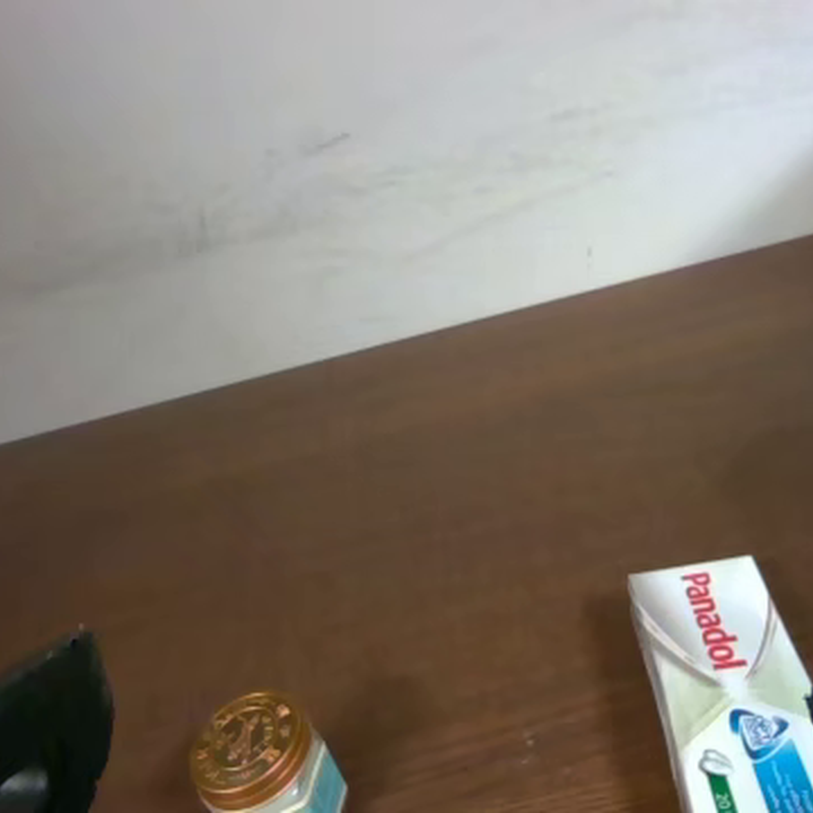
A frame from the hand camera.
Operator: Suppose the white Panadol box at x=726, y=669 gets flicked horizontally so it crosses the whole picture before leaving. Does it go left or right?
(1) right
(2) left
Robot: 2
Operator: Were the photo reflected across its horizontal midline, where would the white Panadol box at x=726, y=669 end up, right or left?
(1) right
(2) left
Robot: 1
